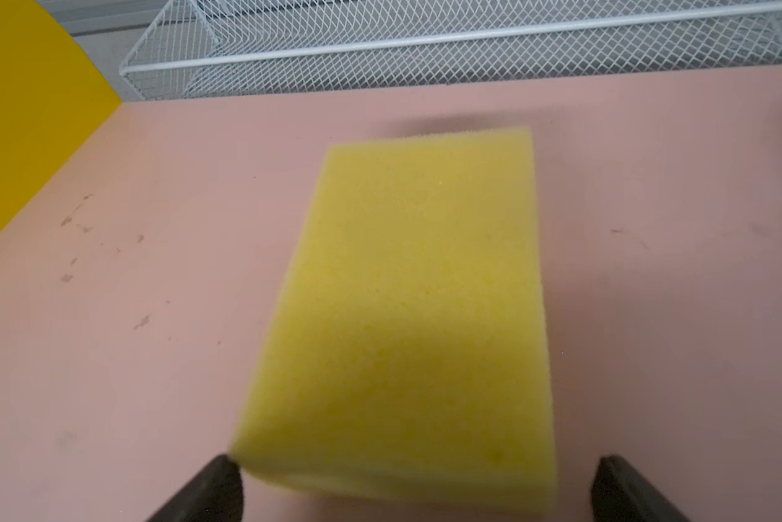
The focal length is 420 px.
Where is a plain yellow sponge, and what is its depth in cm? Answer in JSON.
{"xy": [405, 315], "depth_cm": 9.9}
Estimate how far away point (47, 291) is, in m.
0.17
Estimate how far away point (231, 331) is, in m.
0.14
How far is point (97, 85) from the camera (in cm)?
23.5
